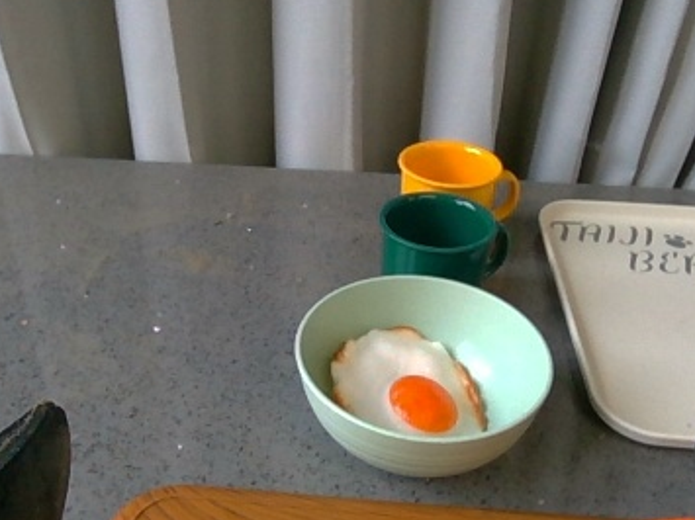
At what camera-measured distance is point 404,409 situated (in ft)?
1.29

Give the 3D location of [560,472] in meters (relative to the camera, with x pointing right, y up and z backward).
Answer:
(0.109, -0.108, -0.403)

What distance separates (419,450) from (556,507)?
0.09 metres

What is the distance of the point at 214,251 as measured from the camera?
1.880 ft

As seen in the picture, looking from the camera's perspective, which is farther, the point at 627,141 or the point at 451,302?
the point at 627,141

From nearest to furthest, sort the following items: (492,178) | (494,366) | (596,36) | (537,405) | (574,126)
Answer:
(537,405), (494,366), (492,178), (596,36), (574,126)

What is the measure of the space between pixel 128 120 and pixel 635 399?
49.7cm

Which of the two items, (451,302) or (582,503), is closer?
(582,503)

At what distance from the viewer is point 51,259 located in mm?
554

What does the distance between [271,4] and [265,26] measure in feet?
0.07

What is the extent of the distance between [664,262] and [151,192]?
1.335 ft

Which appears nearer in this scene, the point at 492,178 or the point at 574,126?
the point at 492,178

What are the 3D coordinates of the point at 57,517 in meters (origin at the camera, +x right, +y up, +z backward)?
(-0.036, -0.032, -0.095)

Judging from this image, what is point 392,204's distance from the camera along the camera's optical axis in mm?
506

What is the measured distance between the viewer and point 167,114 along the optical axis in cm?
66.6

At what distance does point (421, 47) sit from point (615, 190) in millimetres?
211

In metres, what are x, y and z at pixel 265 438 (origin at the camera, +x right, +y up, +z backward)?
(-0.044, -0.094, -0.410)

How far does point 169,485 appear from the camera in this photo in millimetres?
364

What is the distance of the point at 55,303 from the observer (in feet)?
1.66

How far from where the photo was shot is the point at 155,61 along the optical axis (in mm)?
634

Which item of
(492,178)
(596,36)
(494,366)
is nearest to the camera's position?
(494,366)

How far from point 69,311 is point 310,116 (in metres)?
0.27

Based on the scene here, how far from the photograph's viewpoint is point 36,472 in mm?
87
